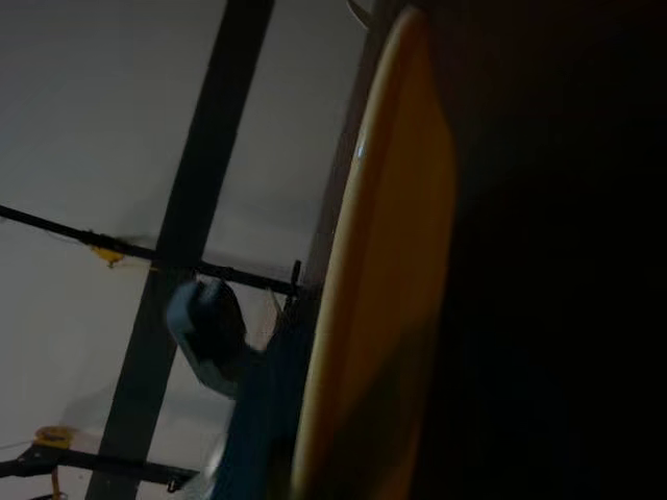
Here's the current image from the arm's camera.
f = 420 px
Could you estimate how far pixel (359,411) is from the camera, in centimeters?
Pixel (359,411) sits about 7.4 cm away.
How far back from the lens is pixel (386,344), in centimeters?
Roughly 7.6 cm.
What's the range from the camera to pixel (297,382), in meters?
Roughly 0.109 m from the viewpoint.
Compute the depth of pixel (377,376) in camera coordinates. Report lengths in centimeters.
Depth: 7.6 cm.
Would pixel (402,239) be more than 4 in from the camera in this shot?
no
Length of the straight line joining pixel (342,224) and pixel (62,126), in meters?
It comes to 1.440 m.
